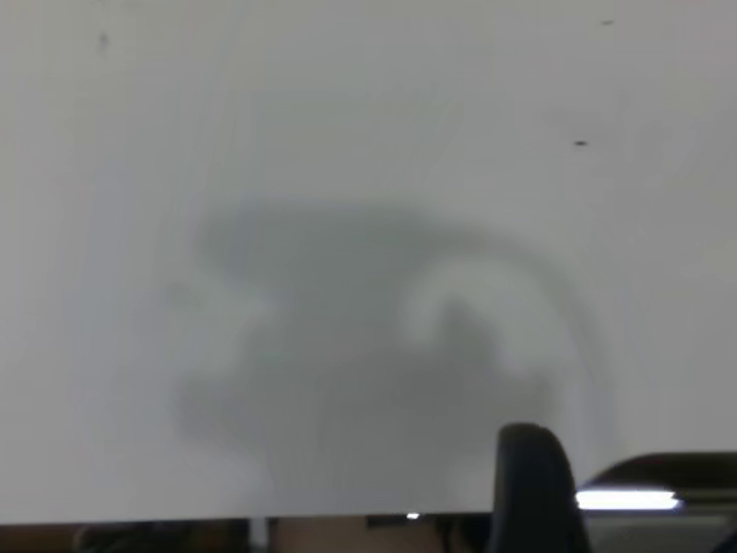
[request] Point x=566, y=80 — depth? Reply in plain English.
[reply] Roughly 41.3cm from the viewpoint.
[request] Point x=123, y=536 — depth? Reply in plain English.
[reply] Roughly 42.9cm from the viewpoint.
[request] Point x=650, y=499 — depth? Reply in plain English.
[reply] Roughly 42.1cm from the viewpoint.
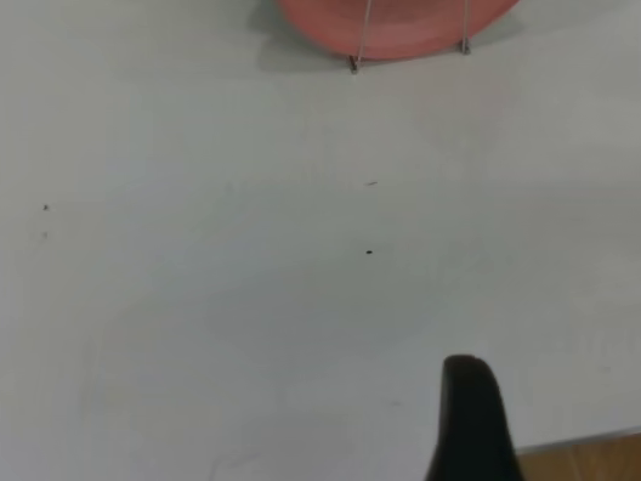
[request] Point x=164, y=356 — depth? Reply in plain English.
[reply] Roughly 45.0cm from the viewpoint.
[request] Point x=203, y=142 — depth? Reply in plain English.
[reply] Roughly 51.9cm from the viewpoint.
[request] Point x=322, y=329 — depth? Reply in plain English.
[reply] Roughly 45.4cm from the viewpoint.
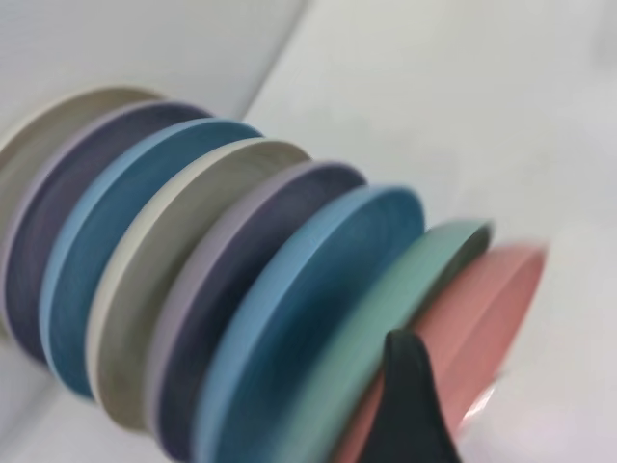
[request] Point x=496, y=396 — depth? Reply in plain English.
[reply] Roughly 40.8cm from the viewpoint.
[request] Point x=359, y=106 — depth? Reply in plain English.
[reply] Roughly 49.8cm from the viewpoint.
[request] Point x=456, y=134 — depth? Reply in plain English.
[reply] Roughly 46.8cm from the viewpoint.
